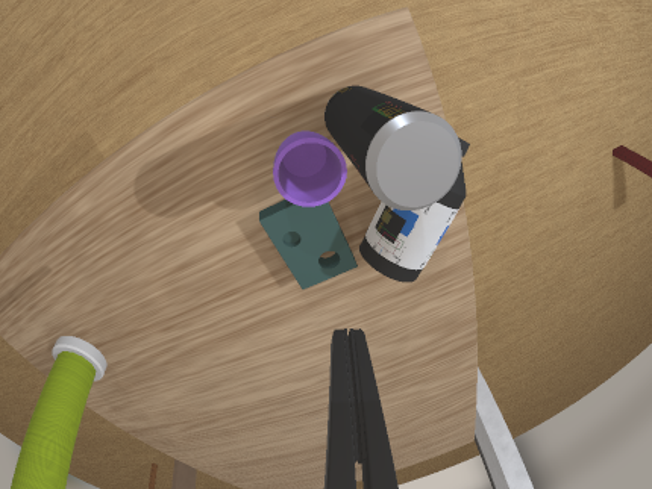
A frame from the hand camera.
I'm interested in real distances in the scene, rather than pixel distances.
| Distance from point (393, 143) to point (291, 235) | 6.9 inches |
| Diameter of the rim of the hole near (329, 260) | 0.8 inches |
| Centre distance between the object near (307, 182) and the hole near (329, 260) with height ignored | 4.1 inches |
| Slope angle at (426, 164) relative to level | 0 deg |
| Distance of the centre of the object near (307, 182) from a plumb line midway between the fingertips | 0.2 inches |
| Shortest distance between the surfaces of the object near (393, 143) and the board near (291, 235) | 1.7 inches |
